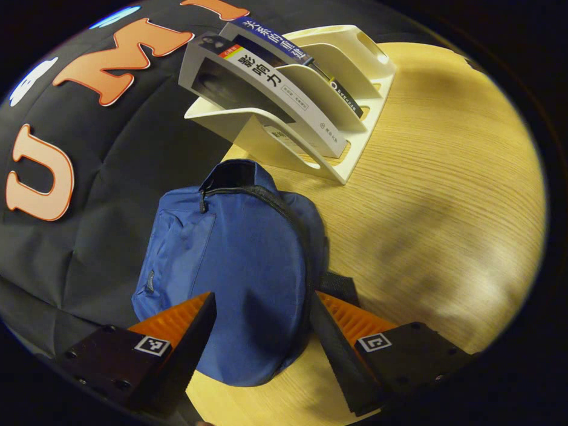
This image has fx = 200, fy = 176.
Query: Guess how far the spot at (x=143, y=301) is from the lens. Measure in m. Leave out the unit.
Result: 0.270
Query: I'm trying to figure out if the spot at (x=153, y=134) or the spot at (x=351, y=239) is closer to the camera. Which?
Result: spot at (x=351, y=239)
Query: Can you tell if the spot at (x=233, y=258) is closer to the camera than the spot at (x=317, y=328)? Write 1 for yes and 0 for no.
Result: 0
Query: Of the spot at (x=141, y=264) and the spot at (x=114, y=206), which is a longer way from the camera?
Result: spot at (x=141, y=264)
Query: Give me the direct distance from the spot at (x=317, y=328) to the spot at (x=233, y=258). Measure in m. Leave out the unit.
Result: 0.128
